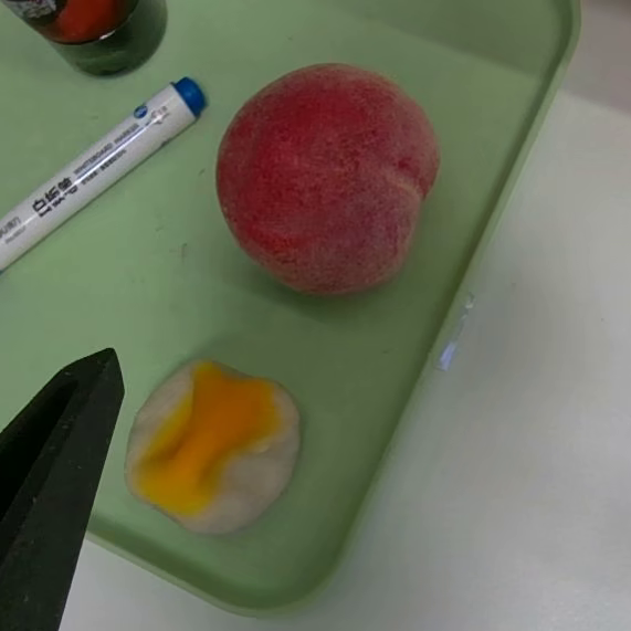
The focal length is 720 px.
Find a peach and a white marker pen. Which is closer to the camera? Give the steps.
Peach: at (329, 153), depth ≈ 20.2 cm
White marker pen: at (167, 114), depth ≈ 27.5 cm
Comparison: 20.2 < 27.5
Closer to the camera: peach
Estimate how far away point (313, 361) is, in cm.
27.2
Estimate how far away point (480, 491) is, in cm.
26.0
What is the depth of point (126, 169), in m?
0.28
